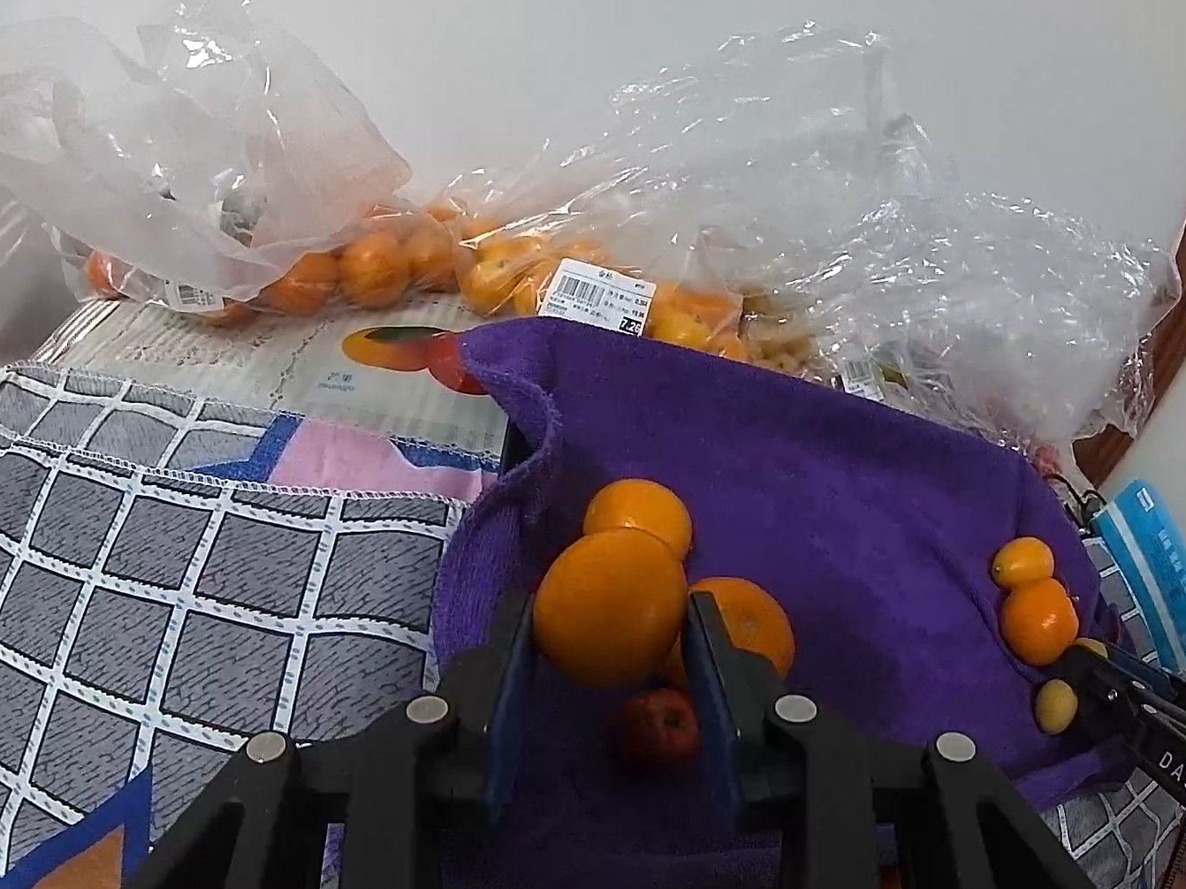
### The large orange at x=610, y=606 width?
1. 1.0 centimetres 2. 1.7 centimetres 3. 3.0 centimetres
3

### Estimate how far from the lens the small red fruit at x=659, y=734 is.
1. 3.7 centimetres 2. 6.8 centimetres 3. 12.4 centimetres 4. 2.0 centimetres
3

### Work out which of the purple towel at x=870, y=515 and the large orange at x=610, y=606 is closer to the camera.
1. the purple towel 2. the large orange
2

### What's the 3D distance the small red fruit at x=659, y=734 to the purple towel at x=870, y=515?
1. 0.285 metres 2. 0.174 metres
2

